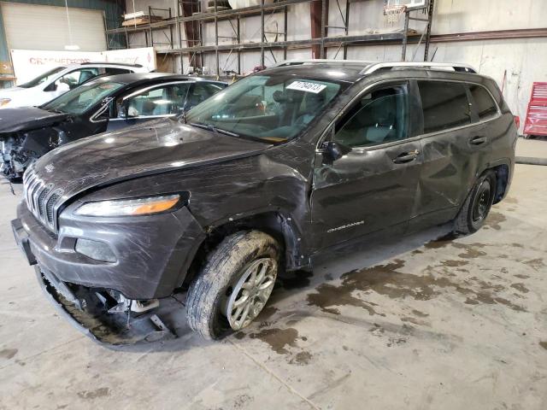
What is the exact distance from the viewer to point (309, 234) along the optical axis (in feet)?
8.47

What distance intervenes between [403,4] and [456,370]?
934 cm

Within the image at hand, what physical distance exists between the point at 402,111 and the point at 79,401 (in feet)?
8.82

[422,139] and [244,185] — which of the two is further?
[422,139]

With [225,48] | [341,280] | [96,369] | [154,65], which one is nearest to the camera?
[96,369]

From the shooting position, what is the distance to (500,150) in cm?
392

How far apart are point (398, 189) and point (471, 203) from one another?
52.4 inches

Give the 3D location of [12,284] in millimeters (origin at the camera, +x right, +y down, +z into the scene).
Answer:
(-1926, 583, 3066)

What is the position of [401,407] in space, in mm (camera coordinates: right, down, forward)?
(617, 980, 2006)

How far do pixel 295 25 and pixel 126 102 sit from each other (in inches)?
356

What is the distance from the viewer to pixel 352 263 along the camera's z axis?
11.4 feet

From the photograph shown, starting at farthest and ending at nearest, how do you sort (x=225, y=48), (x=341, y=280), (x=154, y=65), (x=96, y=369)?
1. (x=154, y=65)
2. (x=225, y=48)
3. (x=341, y=280)
4. (x=96, y=369)

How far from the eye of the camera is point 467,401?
80.7 inches

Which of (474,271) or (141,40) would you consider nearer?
(474,271)

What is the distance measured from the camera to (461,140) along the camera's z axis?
11.3 feet

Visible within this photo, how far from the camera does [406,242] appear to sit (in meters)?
3.96

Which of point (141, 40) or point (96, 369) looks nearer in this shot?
point (96, 369)

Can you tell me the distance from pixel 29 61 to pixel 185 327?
18.4m

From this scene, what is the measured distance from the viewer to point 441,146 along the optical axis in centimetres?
324

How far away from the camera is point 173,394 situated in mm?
2051

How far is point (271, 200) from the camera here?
92.0 inches

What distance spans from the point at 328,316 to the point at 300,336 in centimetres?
31

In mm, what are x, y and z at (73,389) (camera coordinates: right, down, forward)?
(-996, 916, 2066)
